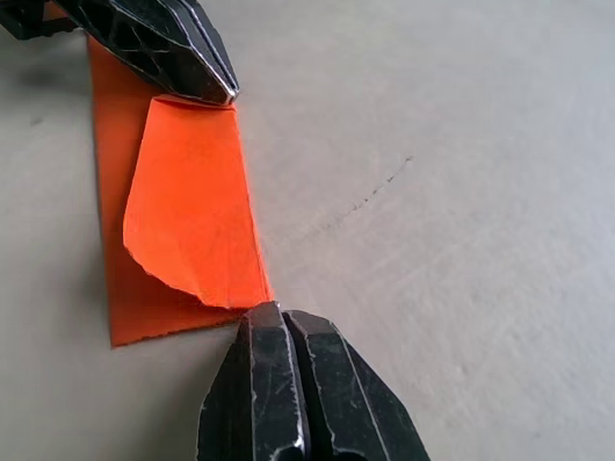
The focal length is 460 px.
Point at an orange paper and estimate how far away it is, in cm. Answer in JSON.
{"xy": [185, 222], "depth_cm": 12.2}
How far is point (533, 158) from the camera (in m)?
0.135
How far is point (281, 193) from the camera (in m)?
0.131
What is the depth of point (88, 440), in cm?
9.6
